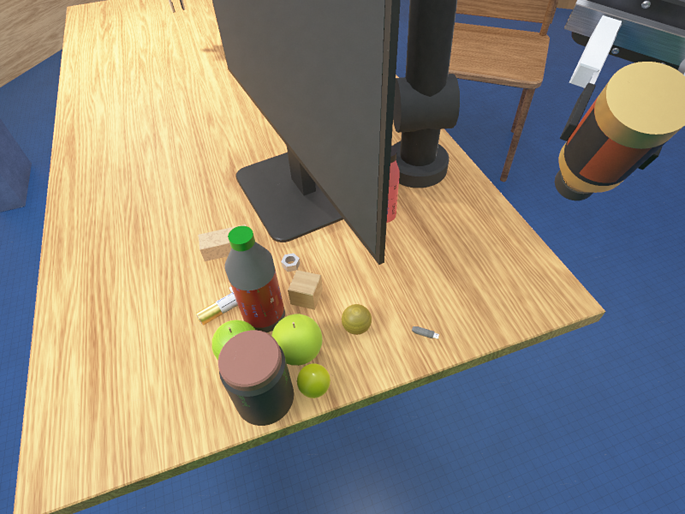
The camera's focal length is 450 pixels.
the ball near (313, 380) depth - 55.8 cm
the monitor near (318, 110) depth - 56.8 cm
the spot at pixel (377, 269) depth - 72.1 cm
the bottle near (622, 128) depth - 24.6 cm
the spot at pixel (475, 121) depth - 225.7 cm
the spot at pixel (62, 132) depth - 99.8 cm
